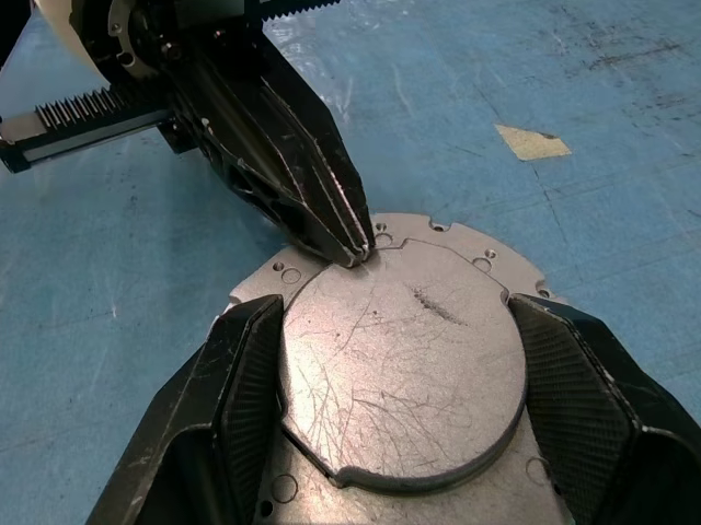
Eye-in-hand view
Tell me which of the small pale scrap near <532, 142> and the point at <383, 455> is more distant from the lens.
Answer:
the small pale scrap near <532, 142>
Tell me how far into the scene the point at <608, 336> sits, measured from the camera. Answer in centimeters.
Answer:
7.7 cm
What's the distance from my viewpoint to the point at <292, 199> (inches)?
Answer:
4.2 in
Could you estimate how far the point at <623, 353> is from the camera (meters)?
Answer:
0.073 m
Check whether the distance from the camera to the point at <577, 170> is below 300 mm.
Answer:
yes
